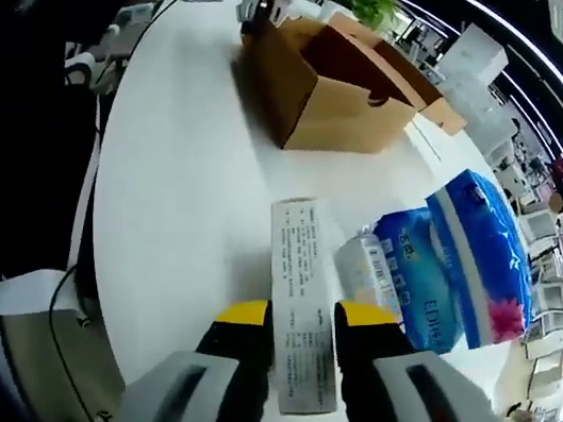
- how much further is the spot at x=338, y=32 than the spot at x=337, y=265 from the cam
- 4.8 in.
- What's the distance from my viewpoint to the spot at x=432, y=78?
- 94.9 in.
- Can you tell how far the spot at x=436, y=173 is from the camera?
- 13.7 in.
- What's the distance to the spot at x=383, y=293 from the camera position?
- 6.0 in.
- Depth difference? the spot at x=237, y=140 vs. the spot at x=252, y=298.
- 2.6 in.
